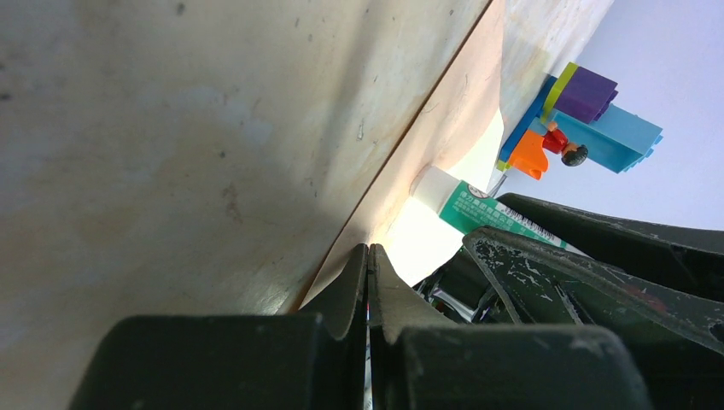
Query: Check which of the spot at pixel column 592, row 235 and the spot at pixel column 188, row 45 is farther from the camera.
Result: the spot at pixel column 592, row 235
Query: Tell me the distance from the camera to the spot at pixel column 419, row 302. (Unit: cm) No need to be exact.
Result: 9 centimetres
Query: I'd like the distance from the camera to the spot at pixel column 569, row 239. (Unit: cm) No need to be exact.
Result: 15 centimetres
Query: The spot at pixel column 571, row 225 vs the spot at pixel column 431, row 37: how much deeper into the scene is the first in cm? No need to be exact.
Result: 5 centimetres
Query: How far into the scene is the spot at pixel column 397, row 182, counting from the camera in cm? No need to be exact.
Result: 14 centimetres
